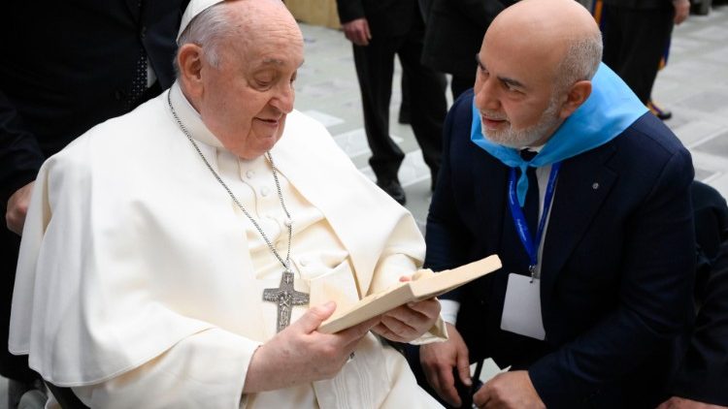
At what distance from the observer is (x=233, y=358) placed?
1.75m

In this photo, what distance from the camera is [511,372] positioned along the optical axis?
2287 millimetres

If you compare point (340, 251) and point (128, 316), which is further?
point (340, 251)

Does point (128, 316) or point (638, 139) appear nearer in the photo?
point (128, 316)

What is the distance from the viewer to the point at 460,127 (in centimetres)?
242

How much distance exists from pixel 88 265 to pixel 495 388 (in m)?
1.16

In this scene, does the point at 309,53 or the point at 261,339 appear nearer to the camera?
the point at 261,339

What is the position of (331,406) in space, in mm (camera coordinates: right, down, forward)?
(-78, 487, 1904)

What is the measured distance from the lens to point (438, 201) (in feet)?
8.43

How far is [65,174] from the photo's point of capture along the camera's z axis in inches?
73.5

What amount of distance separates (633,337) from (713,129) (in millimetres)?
4895

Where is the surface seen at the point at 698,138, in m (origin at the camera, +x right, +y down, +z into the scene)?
(2.66, -0.53, 6.29)

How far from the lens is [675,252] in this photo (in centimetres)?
211

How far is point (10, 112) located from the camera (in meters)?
2.25

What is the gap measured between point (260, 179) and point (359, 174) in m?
0.34

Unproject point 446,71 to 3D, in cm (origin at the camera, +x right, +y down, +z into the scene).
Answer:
(45, -73, 435)

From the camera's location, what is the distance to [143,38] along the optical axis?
2.48 metres

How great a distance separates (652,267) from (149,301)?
1307 mm

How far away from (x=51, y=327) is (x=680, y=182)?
160cm

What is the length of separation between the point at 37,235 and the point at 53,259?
15 cm

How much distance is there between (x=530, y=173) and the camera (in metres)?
2.27

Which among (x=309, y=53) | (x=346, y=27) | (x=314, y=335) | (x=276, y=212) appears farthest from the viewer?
(x=309, y=53)

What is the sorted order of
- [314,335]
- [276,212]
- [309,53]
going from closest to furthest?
[314,335] → [276,212] → [309,53]
